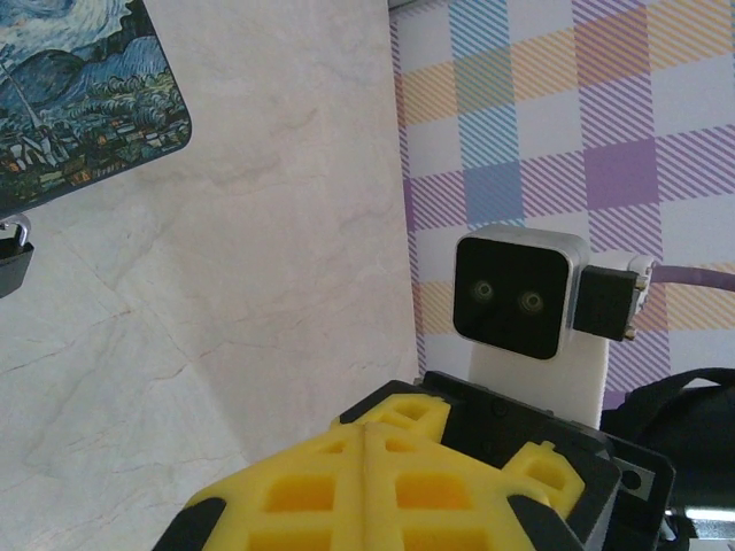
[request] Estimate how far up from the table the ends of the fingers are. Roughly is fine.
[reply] The tips are 20cm up.
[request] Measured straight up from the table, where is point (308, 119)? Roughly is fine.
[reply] Its height is 0cm.
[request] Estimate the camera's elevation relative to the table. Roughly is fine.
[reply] It's 24cm up.
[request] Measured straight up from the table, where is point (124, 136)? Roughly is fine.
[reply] Its height is 7cm.
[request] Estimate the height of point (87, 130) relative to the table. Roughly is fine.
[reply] It's 7cm up.
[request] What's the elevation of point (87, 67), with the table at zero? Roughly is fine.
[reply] Its height is 7cm.
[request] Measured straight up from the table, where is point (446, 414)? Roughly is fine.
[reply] It's 20cm up.
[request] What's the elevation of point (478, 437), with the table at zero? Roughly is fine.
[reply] Its height is 20cm.
